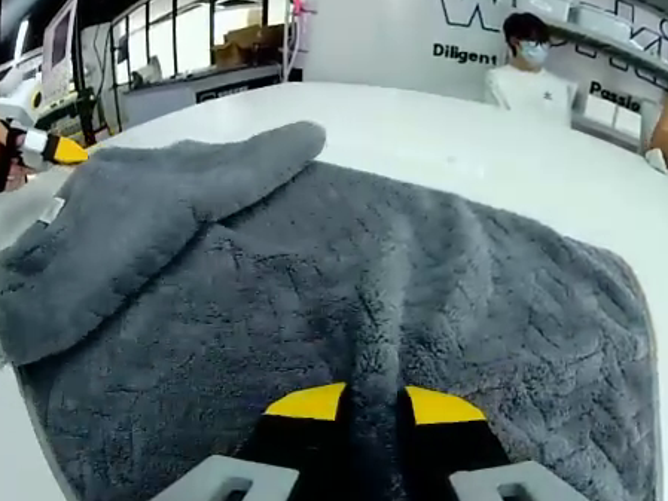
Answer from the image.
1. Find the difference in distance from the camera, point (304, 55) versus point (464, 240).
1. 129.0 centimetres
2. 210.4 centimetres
2.
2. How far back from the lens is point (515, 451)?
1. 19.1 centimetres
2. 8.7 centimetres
2.
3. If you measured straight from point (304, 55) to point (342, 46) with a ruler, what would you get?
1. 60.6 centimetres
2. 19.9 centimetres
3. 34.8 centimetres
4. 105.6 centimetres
3.
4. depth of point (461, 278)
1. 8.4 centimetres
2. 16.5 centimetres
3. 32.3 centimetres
2.
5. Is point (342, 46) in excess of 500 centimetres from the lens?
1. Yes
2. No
2.
